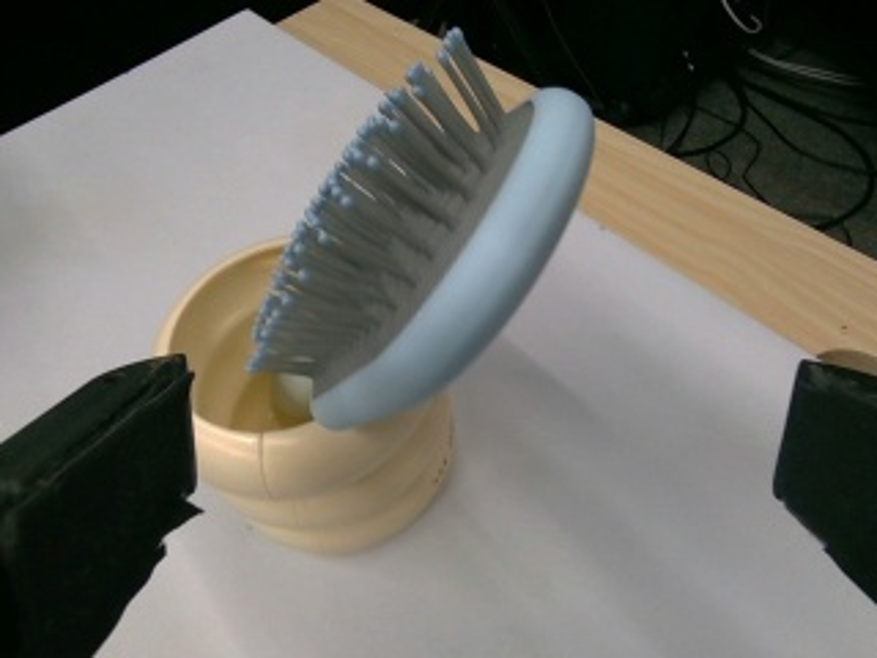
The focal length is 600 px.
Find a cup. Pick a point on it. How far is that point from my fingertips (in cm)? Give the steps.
Where the fingertips would meet: at (471, 363), depth ≈ 11.2 cm
Cup: at (311, 453), depth ≈ 17.9 cm
Forward = object depth - fingertip depth = 17.9 - 11.2 = 6.7 cm
Right of the fingertips ≈ -4.3 cm
Down from the fingertips ≈ 3.1 cm
Straight-line distance = sqrt(forward^2 + right^2 + down^2) = sqrt(6.7^2 + (-4.3)^2 + 3.1^2) = 8.5 cm
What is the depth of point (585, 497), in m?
0.254
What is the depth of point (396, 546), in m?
0.252
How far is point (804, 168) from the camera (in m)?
1.287
